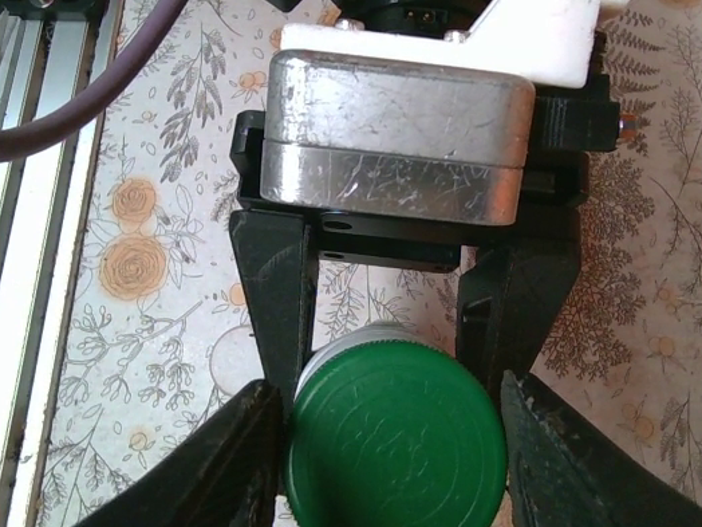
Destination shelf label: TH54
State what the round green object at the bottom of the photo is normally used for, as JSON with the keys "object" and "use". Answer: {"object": "green lid", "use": "closing a container"}
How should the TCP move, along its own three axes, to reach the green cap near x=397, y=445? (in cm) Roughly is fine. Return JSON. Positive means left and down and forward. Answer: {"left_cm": 0, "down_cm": 0, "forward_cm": -1}
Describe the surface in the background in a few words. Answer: A pale surface with a printed design
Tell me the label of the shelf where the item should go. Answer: The item should go to the shelf labelled TH54.
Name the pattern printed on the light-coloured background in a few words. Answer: Flowers, leaves and sprigs
